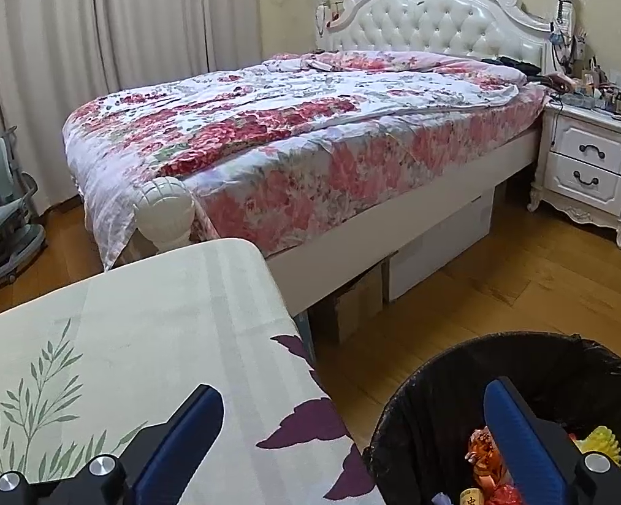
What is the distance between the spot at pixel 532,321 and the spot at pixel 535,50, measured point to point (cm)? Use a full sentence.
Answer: The distance of the spot at pixel 532,321 from the spot at pixel 535,50 is about 148.3 centimeters.
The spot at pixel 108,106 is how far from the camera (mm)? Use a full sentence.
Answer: The spot at pixel 108,106 appears at a camera distance of 1570 millimeters.
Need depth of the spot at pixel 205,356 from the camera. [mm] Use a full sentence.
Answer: Measured from the camera, the spot at pixel 205,356 is 232 millimeters away.
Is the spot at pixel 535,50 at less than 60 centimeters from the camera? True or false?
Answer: False
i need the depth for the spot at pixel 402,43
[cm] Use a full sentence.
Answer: In this image, the depth of the spot at pixel 402,43 is roughly 211.9 centimeters.
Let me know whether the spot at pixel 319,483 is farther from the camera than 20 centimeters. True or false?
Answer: False
